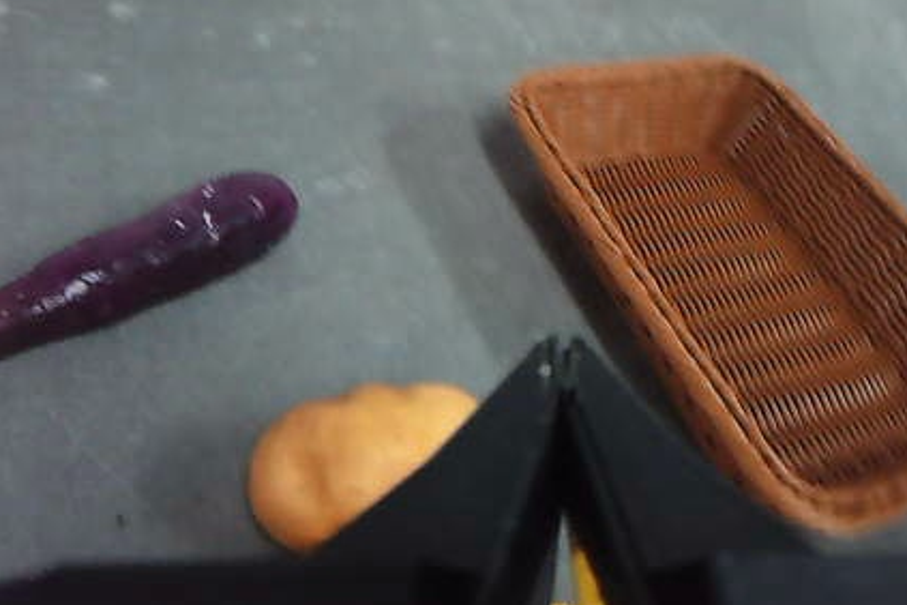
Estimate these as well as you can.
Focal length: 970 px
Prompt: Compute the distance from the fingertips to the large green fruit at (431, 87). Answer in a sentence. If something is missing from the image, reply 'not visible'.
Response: not visible

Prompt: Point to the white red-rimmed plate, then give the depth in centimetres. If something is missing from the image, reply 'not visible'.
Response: not visible

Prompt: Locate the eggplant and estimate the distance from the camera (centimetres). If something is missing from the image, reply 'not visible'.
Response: (127, 264), 41.3 centimeters

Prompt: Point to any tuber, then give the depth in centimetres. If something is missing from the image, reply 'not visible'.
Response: (352, 453), 34.9 centimeters

